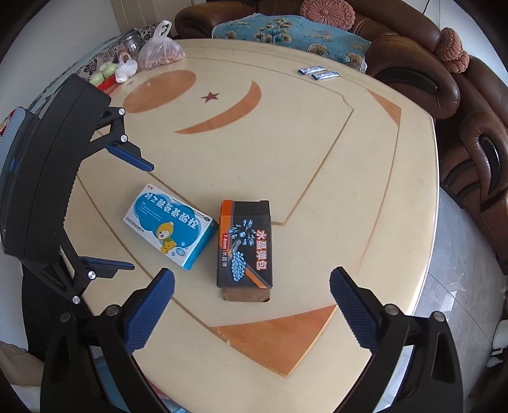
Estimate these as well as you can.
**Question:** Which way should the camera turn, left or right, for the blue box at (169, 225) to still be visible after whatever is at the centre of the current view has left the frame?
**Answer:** left

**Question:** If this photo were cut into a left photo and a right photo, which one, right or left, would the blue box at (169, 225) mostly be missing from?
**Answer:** right

